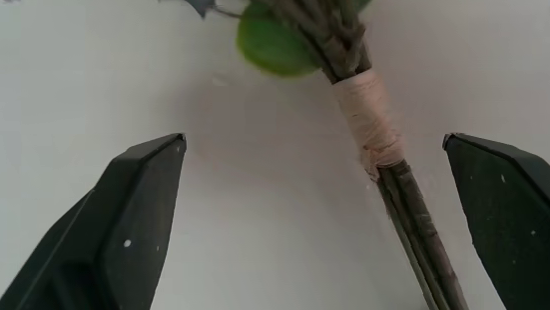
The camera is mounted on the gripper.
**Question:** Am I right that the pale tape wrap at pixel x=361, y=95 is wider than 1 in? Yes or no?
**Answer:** No

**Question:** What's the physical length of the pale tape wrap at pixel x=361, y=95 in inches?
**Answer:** Around 1.1 in

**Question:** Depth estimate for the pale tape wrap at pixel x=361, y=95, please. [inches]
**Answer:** Around 4.4 in

